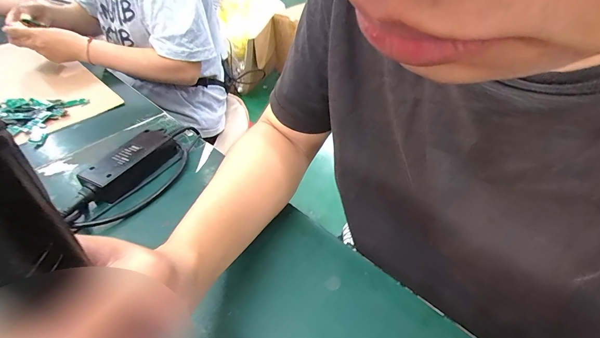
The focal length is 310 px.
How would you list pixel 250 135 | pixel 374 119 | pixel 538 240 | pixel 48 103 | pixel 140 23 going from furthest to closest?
1. pixel 140 23
2. pixel 48 103
3. pixel 250 135
4. pixel 374 119
5. pixel 538 240

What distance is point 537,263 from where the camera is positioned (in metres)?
0.200

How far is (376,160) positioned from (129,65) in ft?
2.042

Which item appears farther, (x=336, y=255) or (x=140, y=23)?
(x=140, y=23)

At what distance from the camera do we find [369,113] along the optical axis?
0.939 ft

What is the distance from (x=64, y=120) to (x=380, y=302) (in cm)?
58.8

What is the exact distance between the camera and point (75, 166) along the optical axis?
17.69 inches

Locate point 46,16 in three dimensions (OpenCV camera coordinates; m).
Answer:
(-0.638, -0.382, 0.781)

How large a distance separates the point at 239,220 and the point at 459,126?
7.44 inches

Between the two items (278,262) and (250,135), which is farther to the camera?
(250,135)

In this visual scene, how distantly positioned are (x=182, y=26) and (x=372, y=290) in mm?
609

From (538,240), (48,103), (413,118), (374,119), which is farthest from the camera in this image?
(48,103)

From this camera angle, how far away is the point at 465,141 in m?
0.197

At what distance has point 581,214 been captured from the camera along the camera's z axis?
17.0 cm

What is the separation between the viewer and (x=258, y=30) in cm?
197.4

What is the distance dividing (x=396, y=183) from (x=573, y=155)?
0.141 meters

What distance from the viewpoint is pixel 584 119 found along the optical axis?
14.6 cm

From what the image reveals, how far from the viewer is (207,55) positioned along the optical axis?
0.702 meters

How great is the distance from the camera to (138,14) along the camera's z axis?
2.192 feet

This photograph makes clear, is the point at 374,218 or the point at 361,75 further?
the point at 374,218

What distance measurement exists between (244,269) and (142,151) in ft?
0.765

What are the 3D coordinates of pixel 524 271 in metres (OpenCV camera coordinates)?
(0.152, 0.070, 0.211)

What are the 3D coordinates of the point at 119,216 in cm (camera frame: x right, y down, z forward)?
(-21.2, 5.5, 36.6)
